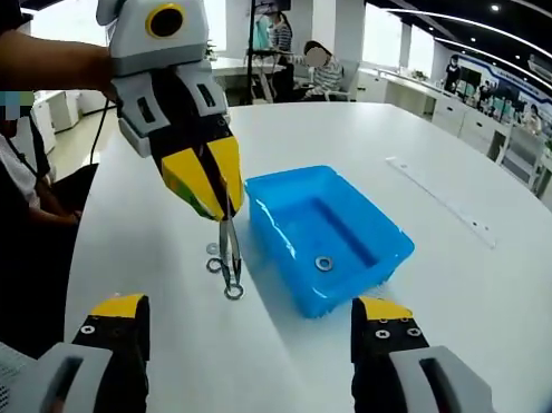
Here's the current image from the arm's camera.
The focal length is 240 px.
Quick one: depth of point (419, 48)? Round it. 4.0 m
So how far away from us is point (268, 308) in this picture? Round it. 0.2 m
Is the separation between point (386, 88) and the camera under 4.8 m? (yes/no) yes
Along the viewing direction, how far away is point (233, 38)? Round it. 3.3 m
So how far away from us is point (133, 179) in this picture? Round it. 0.3 m
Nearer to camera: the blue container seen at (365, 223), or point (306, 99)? the blue container seen at (365, 223)
